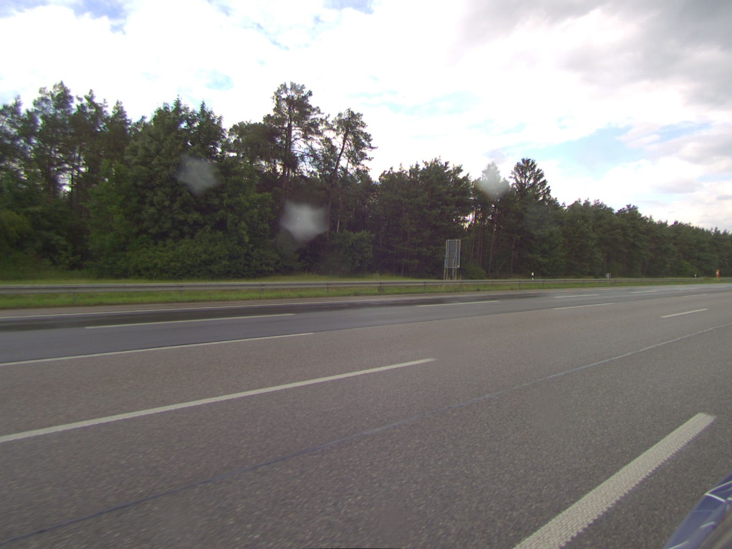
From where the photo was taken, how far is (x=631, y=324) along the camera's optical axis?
1282 centimetres

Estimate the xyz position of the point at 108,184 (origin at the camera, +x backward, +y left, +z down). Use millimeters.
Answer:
(-29671, 17113, -5763)

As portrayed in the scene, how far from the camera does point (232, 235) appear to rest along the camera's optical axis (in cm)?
3243

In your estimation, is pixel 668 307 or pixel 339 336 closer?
pixel 339 336

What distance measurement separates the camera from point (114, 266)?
29371mm

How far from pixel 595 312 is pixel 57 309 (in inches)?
723

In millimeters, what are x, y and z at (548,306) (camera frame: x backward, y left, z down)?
(-18697, -7445, 1263)

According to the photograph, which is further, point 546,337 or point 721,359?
point 546,337

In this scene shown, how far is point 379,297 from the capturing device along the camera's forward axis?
23.2 metres

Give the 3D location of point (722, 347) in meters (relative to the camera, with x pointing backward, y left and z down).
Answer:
(-9.09, -6.98, 1.38)

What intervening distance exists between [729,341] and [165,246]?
29111mm

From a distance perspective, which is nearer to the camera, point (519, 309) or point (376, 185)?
point (519, 309)

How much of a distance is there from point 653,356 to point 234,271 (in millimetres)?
28294

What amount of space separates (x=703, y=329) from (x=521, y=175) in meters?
57.4

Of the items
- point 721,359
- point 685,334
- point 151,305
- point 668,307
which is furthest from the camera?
point 668,307

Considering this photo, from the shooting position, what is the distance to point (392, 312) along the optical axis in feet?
51.1

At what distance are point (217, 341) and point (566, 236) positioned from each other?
201ft

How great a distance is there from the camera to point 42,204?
32.5 metres

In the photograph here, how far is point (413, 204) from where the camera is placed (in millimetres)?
47553

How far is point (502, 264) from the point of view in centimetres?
6349

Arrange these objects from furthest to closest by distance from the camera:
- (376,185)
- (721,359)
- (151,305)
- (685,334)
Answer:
(376,185)
(151,305)
(685,334)
(721,359)

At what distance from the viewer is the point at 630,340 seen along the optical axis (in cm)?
986

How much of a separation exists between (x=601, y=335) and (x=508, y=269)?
179 feet
